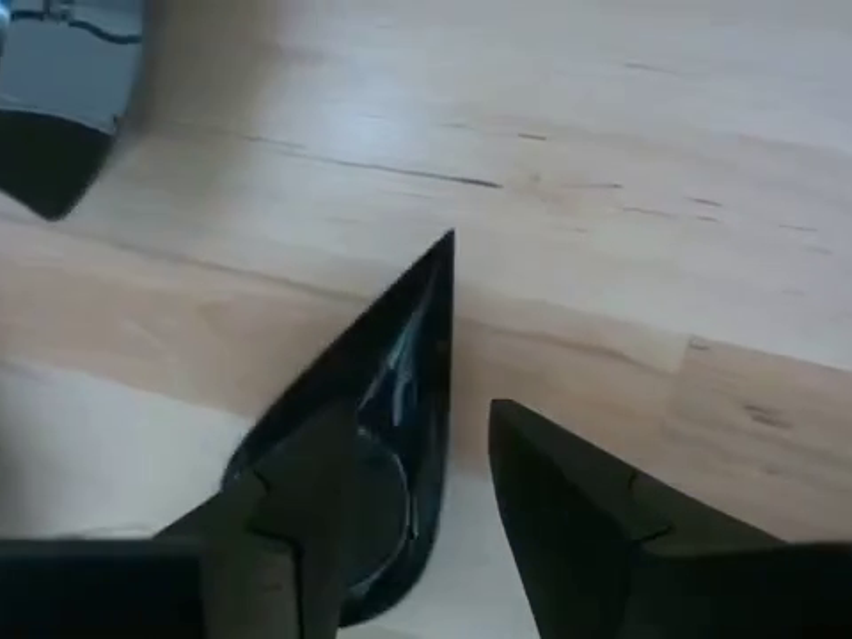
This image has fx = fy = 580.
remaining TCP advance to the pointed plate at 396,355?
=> 0.014 meters from the fingertips.
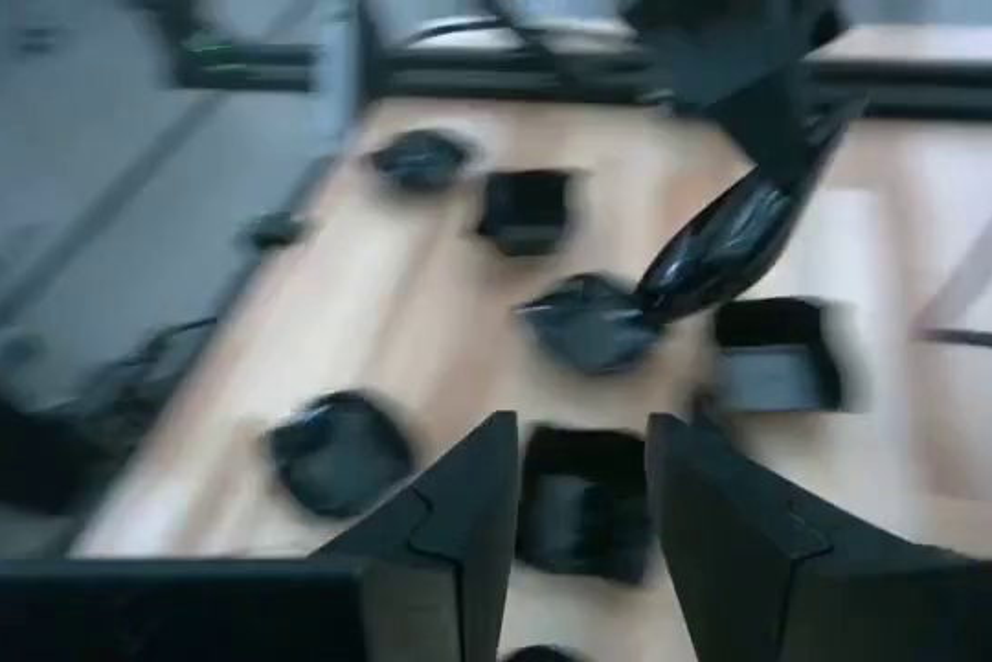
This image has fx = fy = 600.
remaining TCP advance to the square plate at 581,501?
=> 0.203 meters from the fingertips.
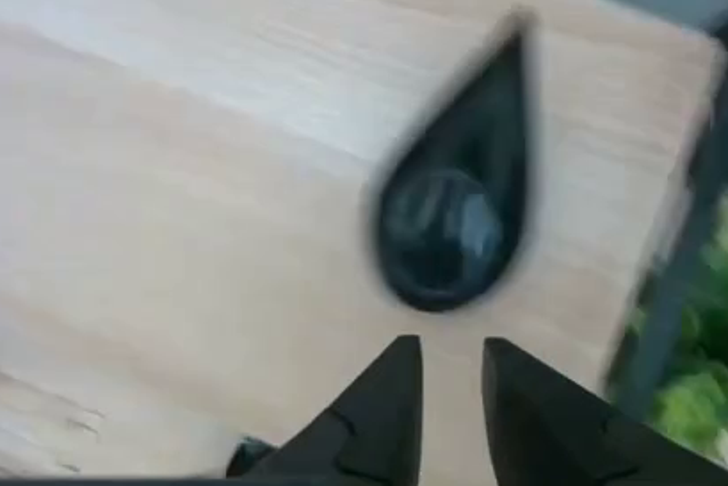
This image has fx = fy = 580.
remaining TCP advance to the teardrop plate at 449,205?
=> 0.078 meters from the fingertips.
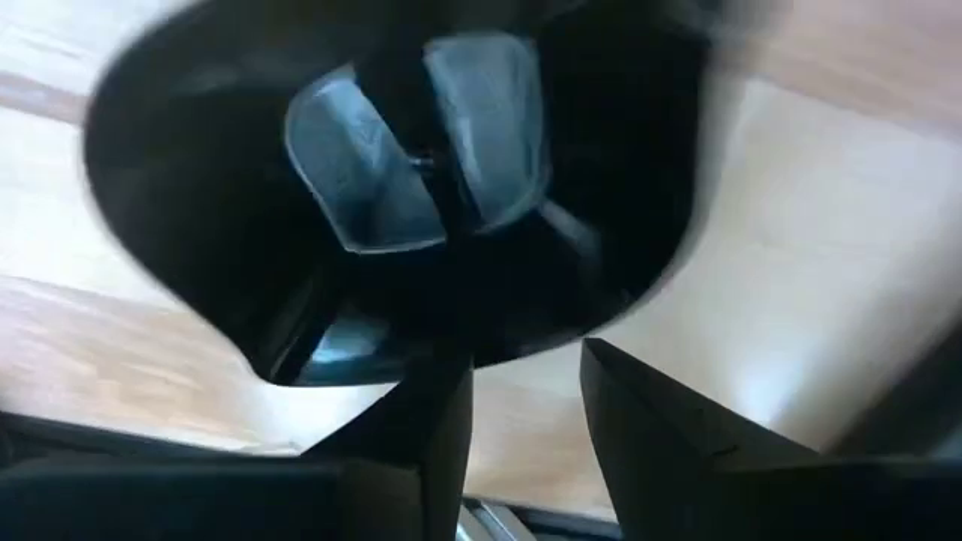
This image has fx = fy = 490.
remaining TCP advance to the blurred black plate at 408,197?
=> 0.008 meters from the fingertips.
